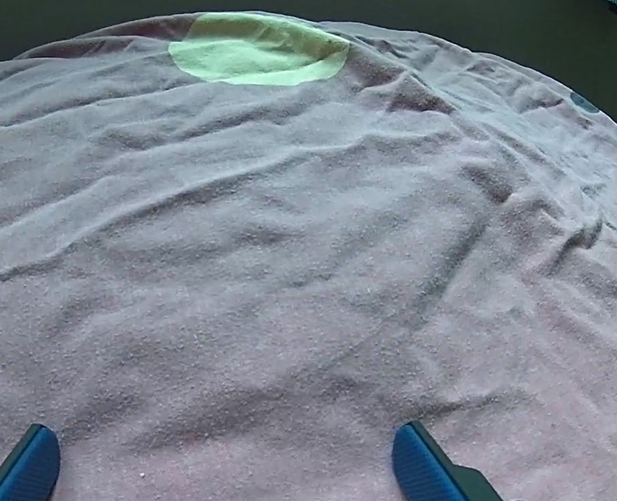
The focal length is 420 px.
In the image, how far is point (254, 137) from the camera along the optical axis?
0.620 feet

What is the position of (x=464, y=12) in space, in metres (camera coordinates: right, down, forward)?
(0.248, -0.361, 0.524)

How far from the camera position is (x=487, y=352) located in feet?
0.454

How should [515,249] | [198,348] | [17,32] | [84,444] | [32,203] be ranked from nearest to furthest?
[84,444] < [198,348] < [32,203] < [515,249] < [17,32]

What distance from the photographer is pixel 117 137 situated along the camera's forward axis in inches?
6.87

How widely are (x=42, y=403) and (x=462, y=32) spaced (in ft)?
2.193

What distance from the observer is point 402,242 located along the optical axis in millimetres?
162

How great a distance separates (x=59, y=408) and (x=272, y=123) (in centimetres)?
15.8

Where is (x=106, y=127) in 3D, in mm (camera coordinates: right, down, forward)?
(-93, -63, 178)

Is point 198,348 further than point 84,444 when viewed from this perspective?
Yes

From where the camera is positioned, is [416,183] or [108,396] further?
[416,183]

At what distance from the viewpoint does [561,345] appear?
0.486ft

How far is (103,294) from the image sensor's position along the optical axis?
12.1 centimetres

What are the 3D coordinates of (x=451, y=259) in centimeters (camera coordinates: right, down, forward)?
(5.8, 0.2, 16.2)

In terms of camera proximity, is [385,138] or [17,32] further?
[17,32]

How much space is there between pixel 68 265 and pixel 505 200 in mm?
197

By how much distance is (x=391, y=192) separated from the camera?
0.179 metres

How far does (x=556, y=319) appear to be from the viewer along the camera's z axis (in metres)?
0.156

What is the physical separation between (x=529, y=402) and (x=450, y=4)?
1.896 ft

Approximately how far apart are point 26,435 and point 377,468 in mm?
94

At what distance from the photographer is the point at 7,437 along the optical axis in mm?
83

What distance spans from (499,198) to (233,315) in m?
0.146

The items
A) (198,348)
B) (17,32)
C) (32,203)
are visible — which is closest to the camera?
(198,348)
